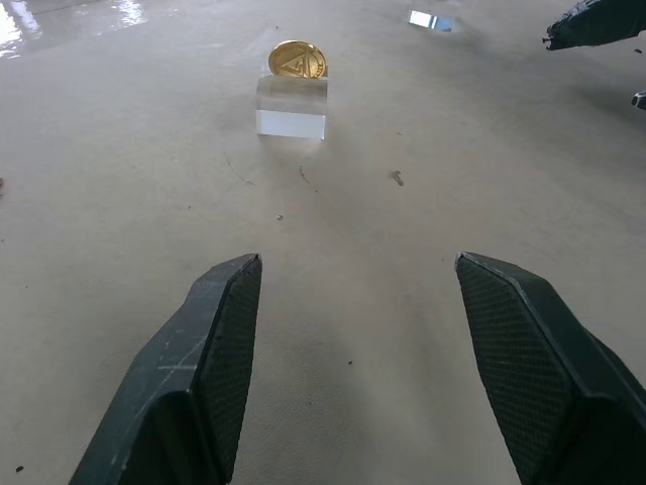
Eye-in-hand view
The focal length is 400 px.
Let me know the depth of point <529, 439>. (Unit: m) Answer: The camera is 0.068 m from point <529, 439>.
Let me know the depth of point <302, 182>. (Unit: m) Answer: The camera is 0.166 m from point <302, 182>.
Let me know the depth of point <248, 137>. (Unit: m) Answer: The camera is 0.181 m from point <248, 137>.
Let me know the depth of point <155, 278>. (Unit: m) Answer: The camera is 0.128 m from point <155, 278>.
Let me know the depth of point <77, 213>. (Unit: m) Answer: The camera is 0.144 m from point <77, 213>.
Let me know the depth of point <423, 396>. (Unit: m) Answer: The camera is 0.112 m from point <423, 396>.
